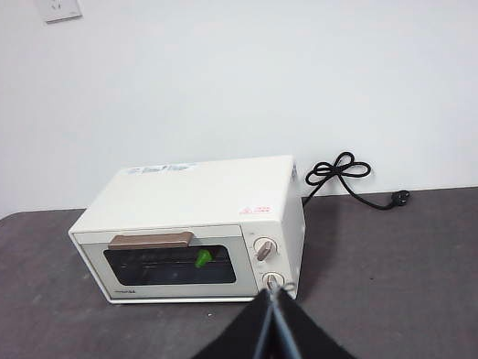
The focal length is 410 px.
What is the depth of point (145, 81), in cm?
91.4
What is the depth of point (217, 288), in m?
0.726
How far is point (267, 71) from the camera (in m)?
0.870
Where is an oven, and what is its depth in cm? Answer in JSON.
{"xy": [189, 230], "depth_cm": 64.7}
